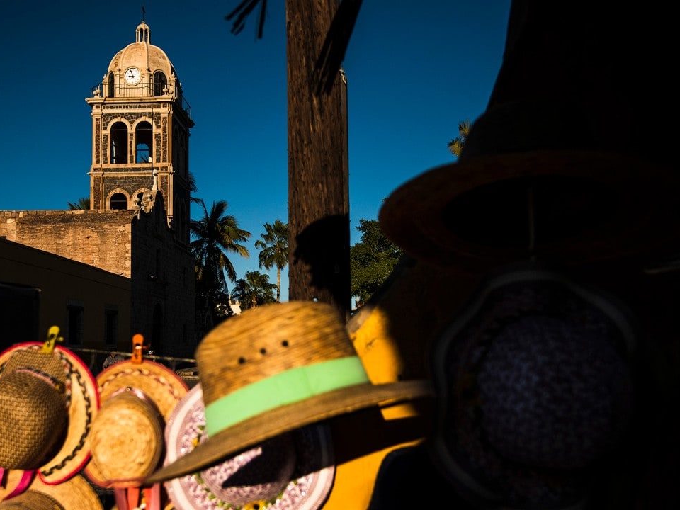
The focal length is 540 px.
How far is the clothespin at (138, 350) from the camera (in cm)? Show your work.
Edges: (138, 333), (136, 363)
Actual size ≈ 14.3 cm
Size in the image = √((138 - 136)² + (363 - 333)²) = 30 px
Distance from the camera = focal length × actual size / size in the image = 540 × 14.3 / 30 = 257.4 cm
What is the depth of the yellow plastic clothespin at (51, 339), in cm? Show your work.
Edges: (58, 326), (47, 354)
Actual size ≈ 14.3 cm
Size in the image = √((58 - 47)² + (354 - 326)²) = 30 px
Distance from the camera = focal length × actual size / size in the image = 540 × 14.3 / 30 = 257.4 cm
